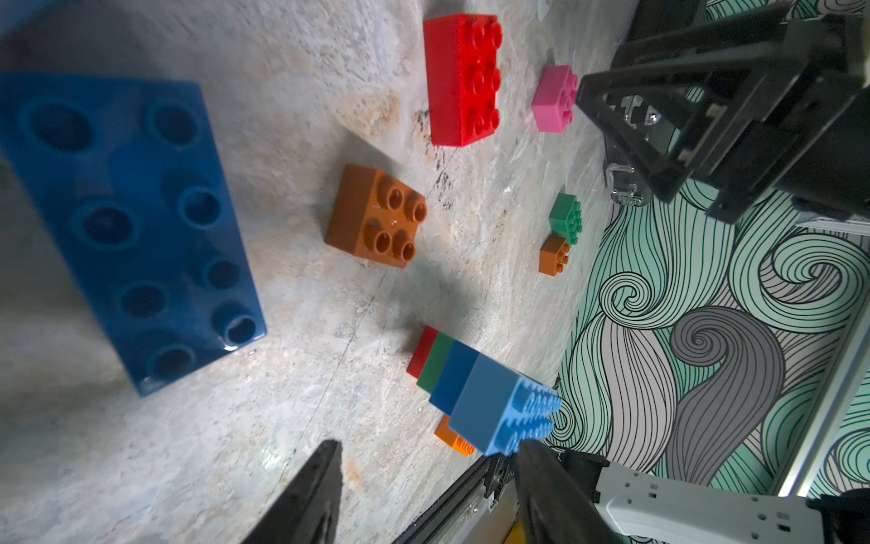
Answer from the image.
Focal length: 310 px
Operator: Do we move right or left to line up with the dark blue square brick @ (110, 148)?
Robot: Left.
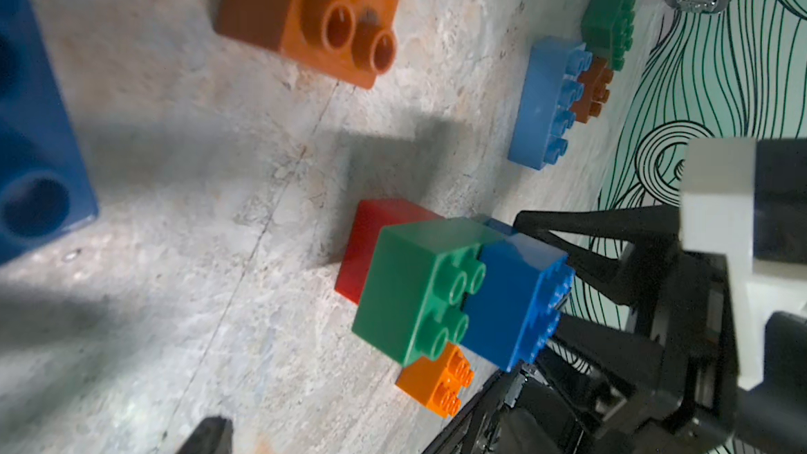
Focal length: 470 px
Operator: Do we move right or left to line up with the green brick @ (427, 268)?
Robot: Right.
